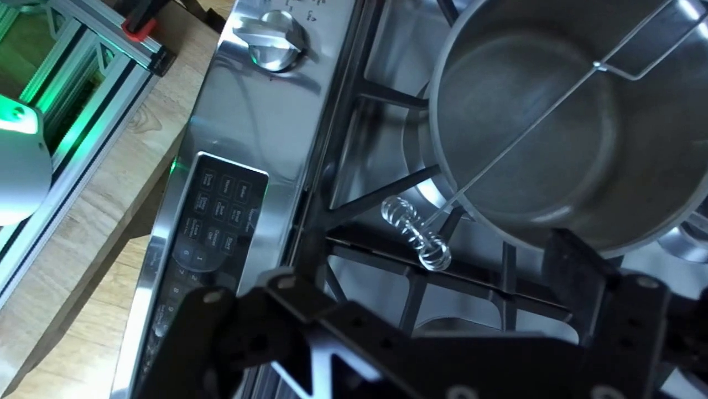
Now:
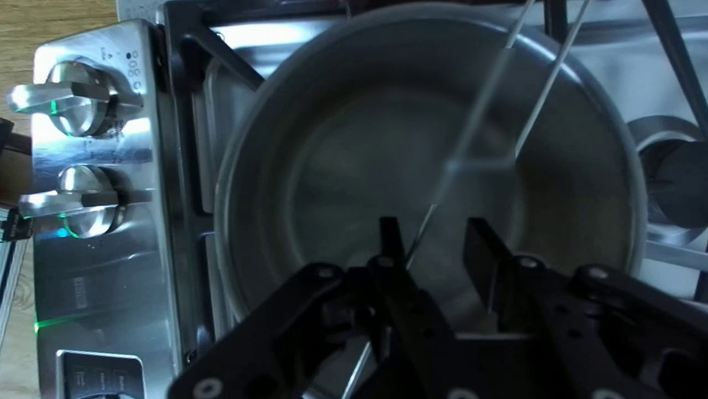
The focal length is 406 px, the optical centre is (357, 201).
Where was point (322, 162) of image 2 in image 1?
[473, 72]
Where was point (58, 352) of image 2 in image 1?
[199, 153]
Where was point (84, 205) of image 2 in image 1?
[285, 36]
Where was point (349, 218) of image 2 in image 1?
[474, 124]
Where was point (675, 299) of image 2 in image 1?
on the gripper
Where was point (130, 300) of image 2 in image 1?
[277, 128]
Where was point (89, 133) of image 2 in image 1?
out of view
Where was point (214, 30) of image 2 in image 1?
out of view
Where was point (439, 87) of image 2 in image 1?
[589, 45]
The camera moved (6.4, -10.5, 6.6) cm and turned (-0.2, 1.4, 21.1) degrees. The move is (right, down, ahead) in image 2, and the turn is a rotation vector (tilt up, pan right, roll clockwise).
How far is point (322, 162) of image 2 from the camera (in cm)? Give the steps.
Match in image 1: (473, 72)
Lens distortion: small
Without the rotation = (473, 72) rotated by (0.2, -1.4, -21.1) degrees = (409, 40)
Shift in y = 40 - 162 = -122 px
Pixels from centre = 40 - 201 = -161 px
Depth = (focal length * move down - pixels from centre * move ahead) / shift = (406 * (-10.5) - (-161) * 6.6) / (-122) = (-4263 - (-1062.6)) / (-122) = -3200.4 / (-122) = 26.2 cm
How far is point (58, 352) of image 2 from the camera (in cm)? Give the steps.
Match in image 1: (199, 153)
Lens distortion: small
Without the rotation = (199, 153) rotated by (0.2, -1.4, -21.1) degrees = (181, 214)
Shift in y = 214 - 352 = -138 px
Pixels from centre = 214 - 201 = 13 px
Depth = (focal length * move down - pixels from centre * move ahead) / shift = (406 * (-10.5) - 13 * 6.6) / (-138) = (-4263 - 85.8) / (-138) = -4348.8 / (-138) = 31.5 cm
